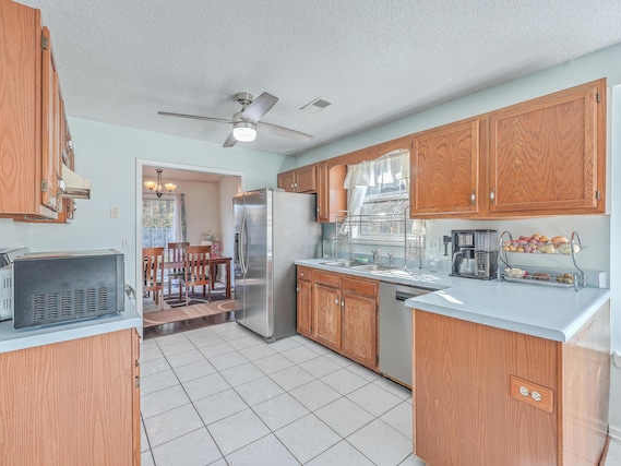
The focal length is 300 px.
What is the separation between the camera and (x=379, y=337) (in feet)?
8.05

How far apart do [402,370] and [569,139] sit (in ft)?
6.11

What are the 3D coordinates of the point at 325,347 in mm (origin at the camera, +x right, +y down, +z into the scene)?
(156, 1191, 3078)

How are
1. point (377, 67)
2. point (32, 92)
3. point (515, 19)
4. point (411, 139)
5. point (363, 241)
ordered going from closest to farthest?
point (32, 92) → point (515, 19) → point (377, 67) → point (411, 139) → point (363, 241)

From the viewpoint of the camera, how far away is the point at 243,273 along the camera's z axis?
3621 mm

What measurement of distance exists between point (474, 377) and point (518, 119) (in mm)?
1609

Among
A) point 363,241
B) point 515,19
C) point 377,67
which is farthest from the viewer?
point 363,241

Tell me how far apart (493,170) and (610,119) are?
0.68 meters

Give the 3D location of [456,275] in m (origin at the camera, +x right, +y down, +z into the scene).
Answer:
(1.15, 0.33, 2.36)

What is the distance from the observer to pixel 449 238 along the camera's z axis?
2.43 m

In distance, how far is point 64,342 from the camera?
1109 millimetres

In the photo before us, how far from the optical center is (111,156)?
314 cm

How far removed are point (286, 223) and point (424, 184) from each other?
1.55 m

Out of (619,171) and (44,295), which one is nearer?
(44,295)

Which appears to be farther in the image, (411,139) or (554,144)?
(411,139)

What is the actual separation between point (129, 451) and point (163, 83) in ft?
7.68

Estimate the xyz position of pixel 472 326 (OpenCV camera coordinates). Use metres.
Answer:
(0.72, 0.42, 1.34)

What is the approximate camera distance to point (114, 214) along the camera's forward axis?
3.16 meters

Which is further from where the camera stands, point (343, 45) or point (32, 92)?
point (343, 45)

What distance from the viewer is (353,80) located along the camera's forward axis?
7.33 ft

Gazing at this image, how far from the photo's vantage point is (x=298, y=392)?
2.26 metres

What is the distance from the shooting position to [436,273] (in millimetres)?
2541

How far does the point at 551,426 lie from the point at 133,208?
3.75 metres
